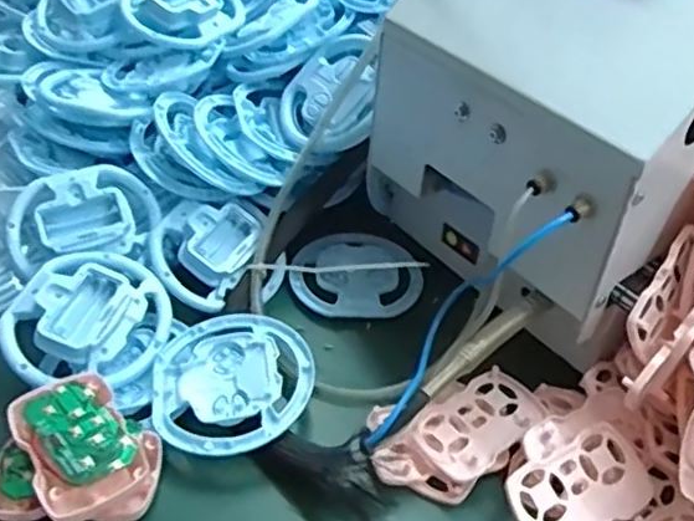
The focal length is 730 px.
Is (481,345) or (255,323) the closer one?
(481,345)

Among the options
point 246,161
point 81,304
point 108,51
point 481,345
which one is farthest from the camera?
point 108,51

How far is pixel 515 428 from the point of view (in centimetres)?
47.2

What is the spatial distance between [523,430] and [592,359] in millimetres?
72

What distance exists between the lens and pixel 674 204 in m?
0.427

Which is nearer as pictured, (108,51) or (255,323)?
(255,323)

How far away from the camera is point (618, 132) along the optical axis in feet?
1.238

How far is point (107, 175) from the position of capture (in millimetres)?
576

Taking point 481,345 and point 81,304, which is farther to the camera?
point 81,304

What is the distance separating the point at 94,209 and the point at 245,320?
0.142m

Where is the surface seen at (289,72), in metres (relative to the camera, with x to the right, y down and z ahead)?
(-0.048, -0.159, 0.611)

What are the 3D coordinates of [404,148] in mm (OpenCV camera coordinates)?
(42, -82, 524)

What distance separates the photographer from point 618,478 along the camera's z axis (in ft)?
1.470

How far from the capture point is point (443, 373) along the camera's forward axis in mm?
446

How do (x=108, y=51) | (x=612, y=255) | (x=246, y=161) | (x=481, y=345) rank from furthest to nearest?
(x=108, y=51) → (x=246, y=161) → (x=481, y=345) → (x=612, y=255)

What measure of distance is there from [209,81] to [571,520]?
1.540ft

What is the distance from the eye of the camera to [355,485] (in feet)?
1.477

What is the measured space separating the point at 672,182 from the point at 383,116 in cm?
22.0

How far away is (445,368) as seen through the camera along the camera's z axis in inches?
17.63

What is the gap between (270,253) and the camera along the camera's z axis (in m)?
0.560

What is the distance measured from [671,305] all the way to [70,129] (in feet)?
1.604

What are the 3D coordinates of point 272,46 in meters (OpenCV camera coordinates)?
(-0.064, -0.185, 0.621)

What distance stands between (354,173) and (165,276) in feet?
0.557
